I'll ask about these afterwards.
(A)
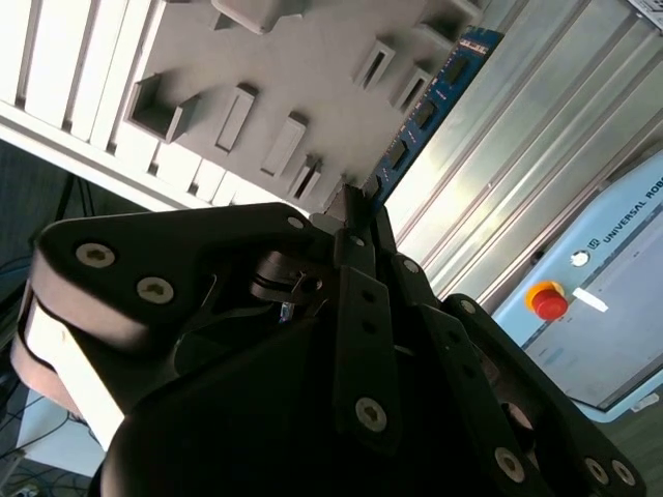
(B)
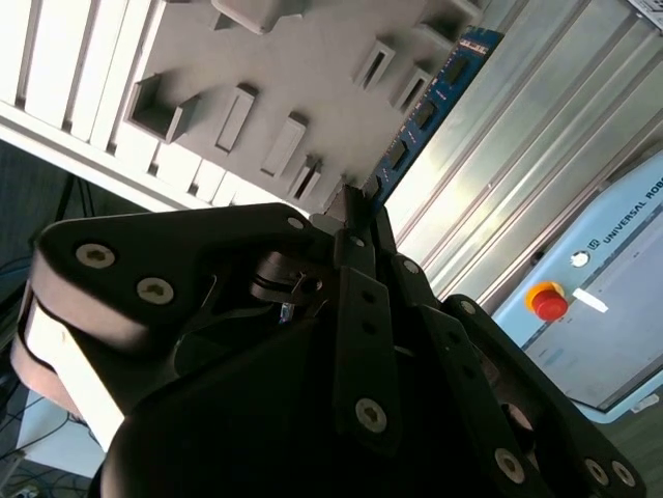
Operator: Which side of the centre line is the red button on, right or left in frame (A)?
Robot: right
